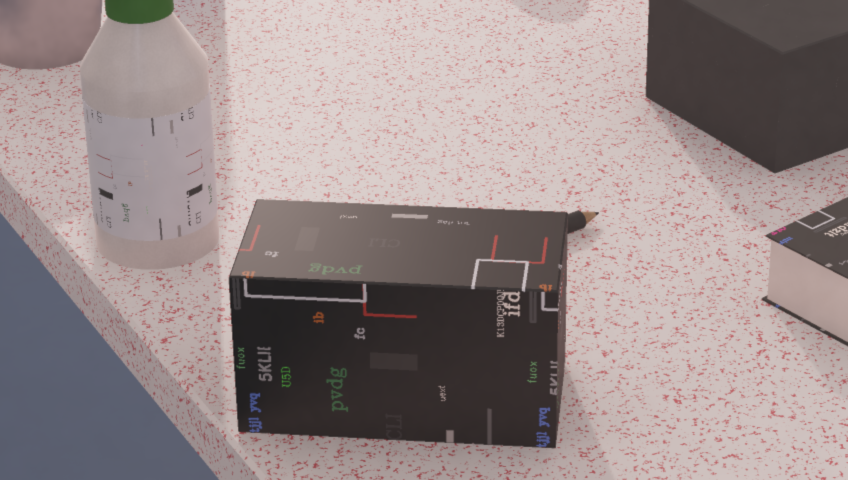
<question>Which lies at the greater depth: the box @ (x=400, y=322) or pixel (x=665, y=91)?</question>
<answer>pixel (x=665, y=91)</answer>
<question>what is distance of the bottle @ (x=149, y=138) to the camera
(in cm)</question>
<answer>105.2</answer>
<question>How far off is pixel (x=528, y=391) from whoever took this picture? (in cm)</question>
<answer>94.4</answer>
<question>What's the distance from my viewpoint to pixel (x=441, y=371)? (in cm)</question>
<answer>94.4</answer>
